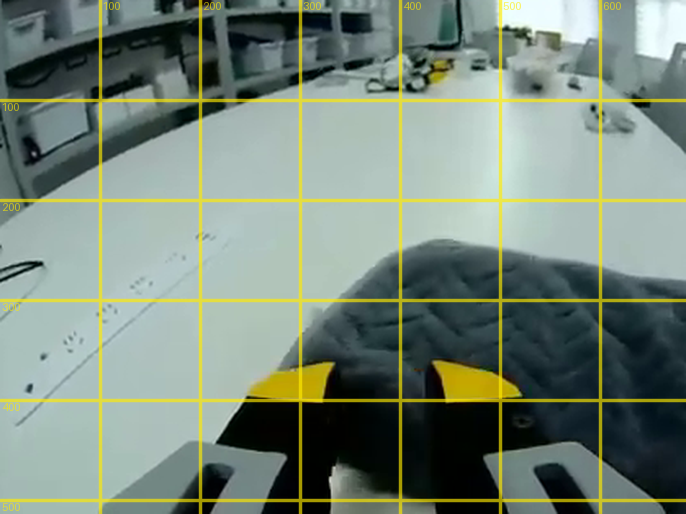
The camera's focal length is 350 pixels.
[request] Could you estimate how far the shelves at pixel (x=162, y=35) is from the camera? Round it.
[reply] around 205 cm
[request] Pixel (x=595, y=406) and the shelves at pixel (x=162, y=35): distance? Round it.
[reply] around 305 cm
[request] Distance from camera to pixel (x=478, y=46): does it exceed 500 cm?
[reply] nope
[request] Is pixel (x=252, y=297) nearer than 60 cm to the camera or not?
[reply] yep
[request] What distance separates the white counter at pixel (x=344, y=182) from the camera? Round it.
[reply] around 40 cm
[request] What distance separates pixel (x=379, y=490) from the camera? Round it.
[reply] around 13 cm
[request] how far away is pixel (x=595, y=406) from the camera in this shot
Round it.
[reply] around 12 cm
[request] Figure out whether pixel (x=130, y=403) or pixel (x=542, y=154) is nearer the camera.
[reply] pixel (x=130, y=403)
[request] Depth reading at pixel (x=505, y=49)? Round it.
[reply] around 221 cm
